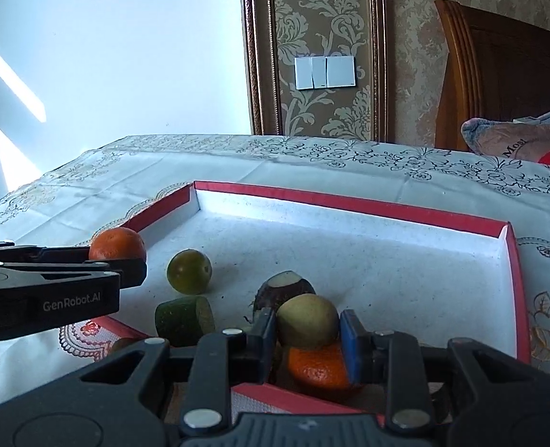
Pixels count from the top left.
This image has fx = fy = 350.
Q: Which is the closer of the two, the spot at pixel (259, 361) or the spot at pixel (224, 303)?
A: The spot at pixel (259, 361).
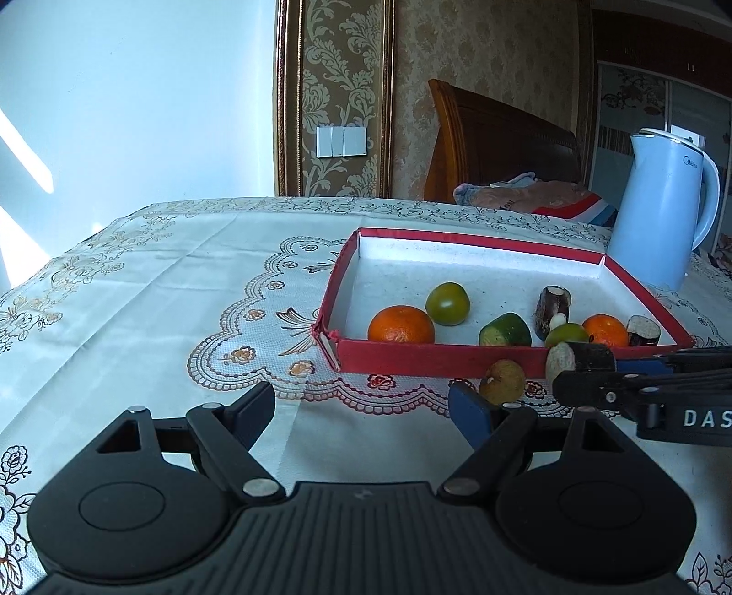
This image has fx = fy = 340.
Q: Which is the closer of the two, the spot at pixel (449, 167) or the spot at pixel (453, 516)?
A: The spot at pixel (453, 516).
